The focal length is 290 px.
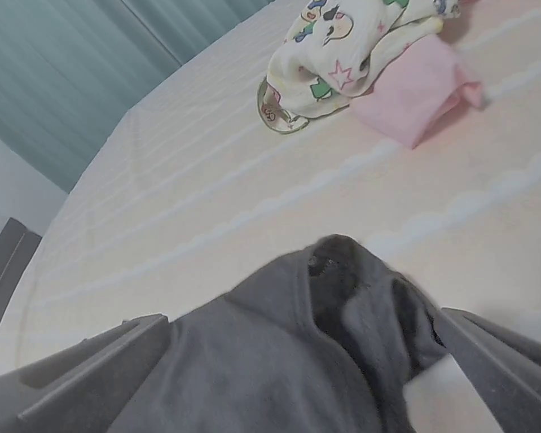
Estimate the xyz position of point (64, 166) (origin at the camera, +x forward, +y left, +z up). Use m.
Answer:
(2.049, 1.647, 0.347)

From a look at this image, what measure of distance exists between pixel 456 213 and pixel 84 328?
1.411 ft

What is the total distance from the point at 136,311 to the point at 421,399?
27.5 cm

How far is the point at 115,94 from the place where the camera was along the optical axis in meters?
1.603

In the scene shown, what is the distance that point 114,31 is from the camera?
4.282 feet

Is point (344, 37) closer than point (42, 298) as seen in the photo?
Yes

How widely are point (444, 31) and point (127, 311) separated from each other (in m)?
0.459

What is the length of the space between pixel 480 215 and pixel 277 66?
21.6cm

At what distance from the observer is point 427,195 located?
168 mm

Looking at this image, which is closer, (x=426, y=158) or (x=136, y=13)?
(x=426, y=158)

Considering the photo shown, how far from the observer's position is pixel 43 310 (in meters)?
0.493

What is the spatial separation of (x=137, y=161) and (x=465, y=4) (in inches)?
26.24

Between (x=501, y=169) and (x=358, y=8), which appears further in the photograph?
(x=358, y=8)

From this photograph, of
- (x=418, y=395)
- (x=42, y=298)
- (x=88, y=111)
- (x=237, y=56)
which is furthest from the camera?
(x=88, y=111)

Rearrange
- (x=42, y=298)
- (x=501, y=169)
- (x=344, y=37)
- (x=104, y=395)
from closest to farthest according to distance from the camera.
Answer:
(x=104, y=395) → (x=501, y=169) → (x=344, y=37) → (x=42, y=298)

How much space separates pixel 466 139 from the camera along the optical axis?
0.550ft

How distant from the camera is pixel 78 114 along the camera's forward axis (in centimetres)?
170.5

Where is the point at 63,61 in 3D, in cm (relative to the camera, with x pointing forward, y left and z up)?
(141.5, 128.5, 88.3)

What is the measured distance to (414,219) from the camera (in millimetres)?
166

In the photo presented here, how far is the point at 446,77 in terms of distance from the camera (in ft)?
0.521

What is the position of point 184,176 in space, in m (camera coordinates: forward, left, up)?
(0.409, 0.124, 0.055)

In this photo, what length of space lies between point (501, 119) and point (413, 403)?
181mm

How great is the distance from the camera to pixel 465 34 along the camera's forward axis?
21.7cm
